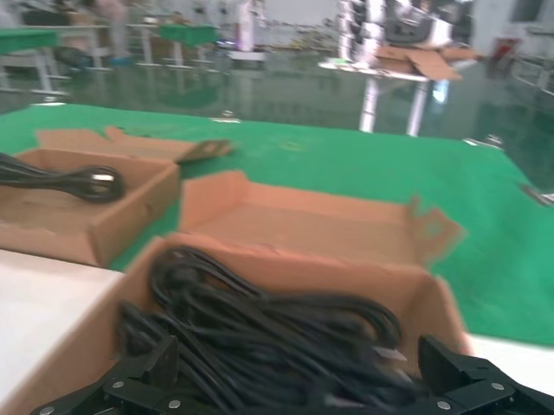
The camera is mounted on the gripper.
what is distance of the point at (537, 105) to the camera
In cm, please. Reply in plain English. The point at (537, 105) lies at roughly 377.8 cm from the camera.
Depth check: is the point at (328, 22) in front of the point at (54, 225) from the camera's point of view? Return a boolean. False
Depth estimate for the point at (398, 207), please. In cm, please. Reply in plain English. Along the camera's viewing axis, the point at (398, 207) is 45.7 cm out.
Can you tell how far the point at (61, 15) is from the camera? In cm, please. Reply in plain English. From the lens, the point at (61, 15) is about 420.1 cm away.
Let me know the depth of the point at (460, 243). In cm, please. Reply in plain English. The camera is separated from the point at (460, 243) by 41.0 cm.
From where this photo was taken, how far away is the point at (206, 318)? In cm, please. Reply in plain English. In this image, the depth of the point at (206, 318) is roughly 25.3 cm.
